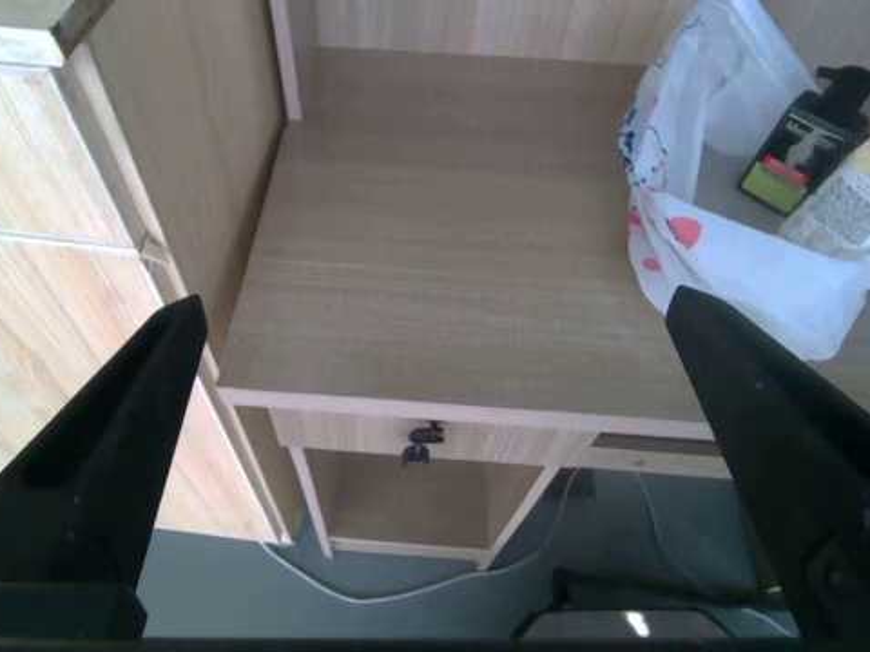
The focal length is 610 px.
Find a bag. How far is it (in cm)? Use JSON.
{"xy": [727, 75], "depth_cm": 57.8}
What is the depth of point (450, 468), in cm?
103.2
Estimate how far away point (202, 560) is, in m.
1.06
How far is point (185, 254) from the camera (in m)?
0.44
